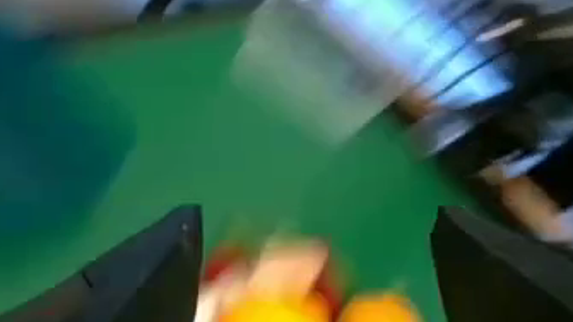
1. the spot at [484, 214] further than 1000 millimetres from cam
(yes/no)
No
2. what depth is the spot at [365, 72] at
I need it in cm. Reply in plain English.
From the lens, the spot at [365, 72] is about 73.1 centimetres away.
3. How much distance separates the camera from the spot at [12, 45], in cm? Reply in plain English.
Relative to the camera, the spot at [12, 45] sits at a depth of 47.3 centimetres.
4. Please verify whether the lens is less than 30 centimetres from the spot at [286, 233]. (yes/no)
No
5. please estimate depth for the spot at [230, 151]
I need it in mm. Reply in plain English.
From the lens, the spot at [230, 151] is about 558 millimetres away.
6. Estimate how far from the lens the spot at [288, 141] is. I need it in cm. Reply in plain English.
The camera sees the spot at [288, 141] at a depth of 61.5 centimetres.
